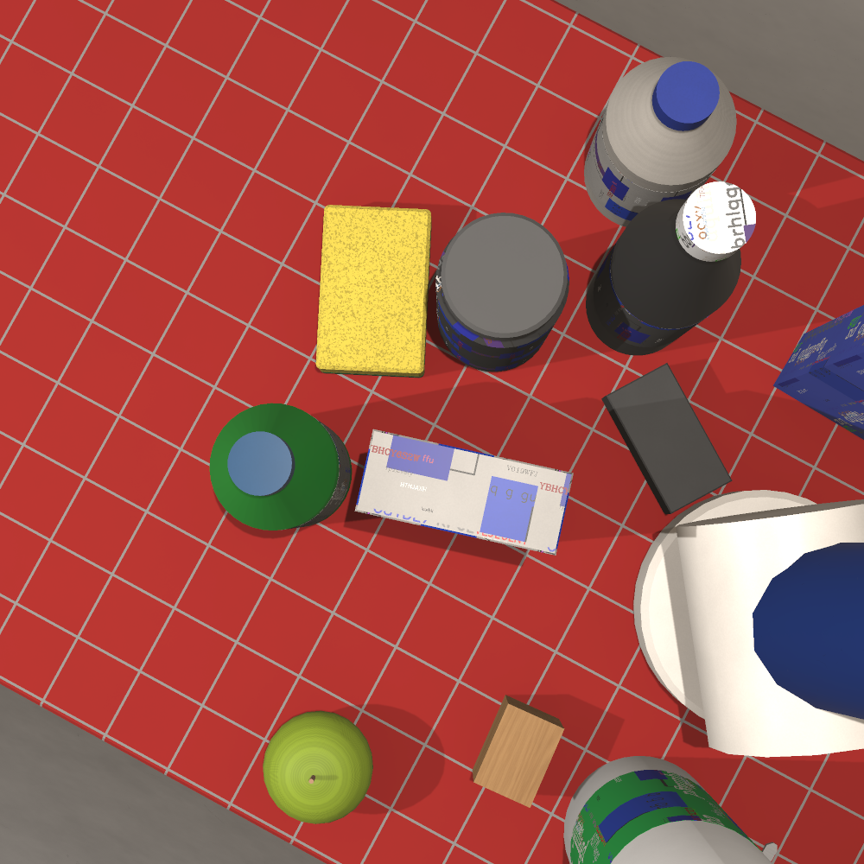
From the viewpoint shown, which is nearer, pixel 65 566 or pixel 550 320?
pixel 550 320

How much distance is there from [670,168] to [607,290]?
2.70 inches

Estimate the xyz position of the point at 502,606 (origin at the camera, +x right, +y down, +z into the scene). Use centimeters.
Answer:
(4.1, 10.1, 75.7)

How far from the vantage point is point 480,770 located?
2.354 ft

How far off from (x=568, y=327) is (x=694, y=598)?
19.1 cm

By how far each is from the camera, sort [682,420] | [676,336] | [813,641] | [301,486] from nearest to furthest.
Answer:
[813,641] < [301,486] < [676,336] < [682,420]

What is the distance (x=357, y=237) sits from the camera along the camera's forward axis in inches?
29.20

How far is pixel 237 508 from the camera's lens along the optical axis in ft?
2.115

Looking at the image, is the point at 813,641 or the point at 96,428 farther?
the point at 96,428

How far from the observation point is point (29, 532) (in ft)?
2.499

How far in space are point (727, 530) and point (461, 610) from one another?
190 mm

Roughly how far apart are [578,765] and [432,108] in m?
0.393

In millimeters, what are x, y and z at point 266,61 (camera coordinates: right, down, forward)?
(-98, -220, 777)

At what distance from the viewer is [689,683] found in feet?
2.357

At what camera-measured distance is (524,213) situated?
0.770m

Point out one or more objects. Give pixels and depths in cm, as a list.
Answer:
- bottle (670,269): 58.7 cm

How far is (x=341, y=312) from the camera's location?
739mm

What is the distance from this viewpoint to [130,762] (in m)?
1.441
